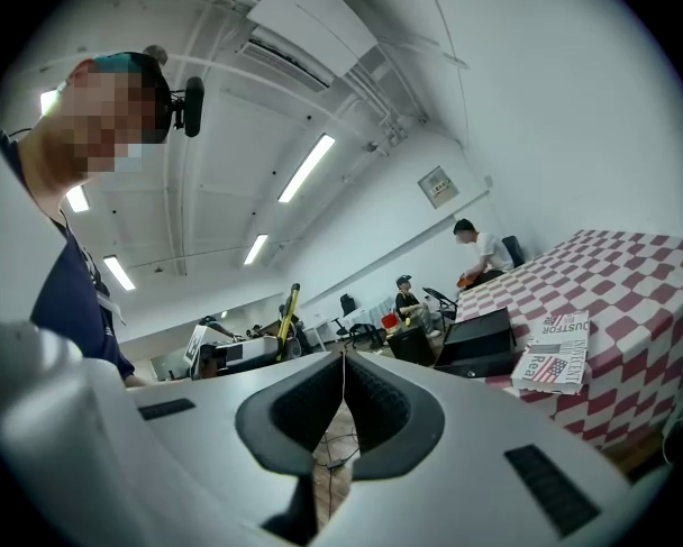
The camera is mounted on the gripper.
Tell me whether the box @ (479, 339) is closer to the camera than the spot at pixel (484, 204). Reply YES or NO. YES.
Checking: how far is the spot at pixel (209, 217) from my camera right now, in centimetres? Roughly 262.5 cm.
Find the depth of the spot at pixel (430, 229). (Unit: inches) Roughly 103.2 in.
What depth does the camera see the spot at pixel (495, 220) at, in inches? Roughly 74.3 in.
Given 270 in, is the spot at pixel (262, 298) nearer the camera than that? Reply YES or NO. YES.
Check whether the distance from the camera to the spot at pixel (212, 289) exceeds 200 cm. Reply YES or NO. YES.
